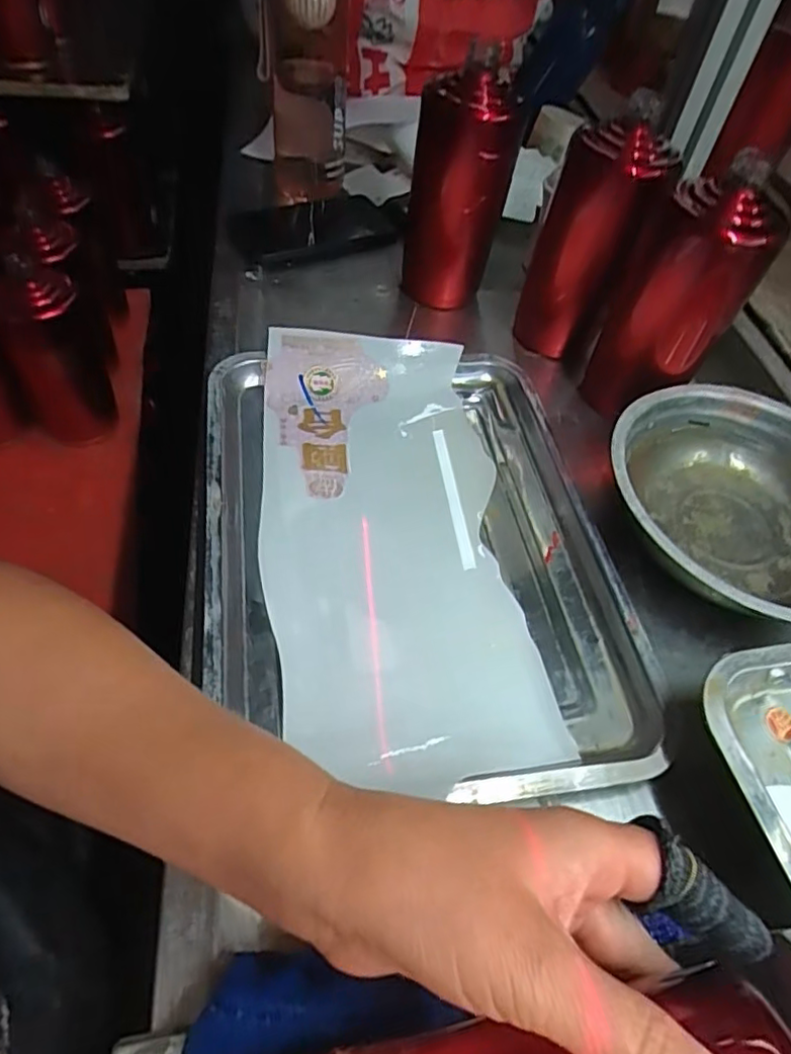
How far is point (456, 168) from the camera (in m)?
0.497
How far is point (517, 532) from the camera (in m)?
0.388
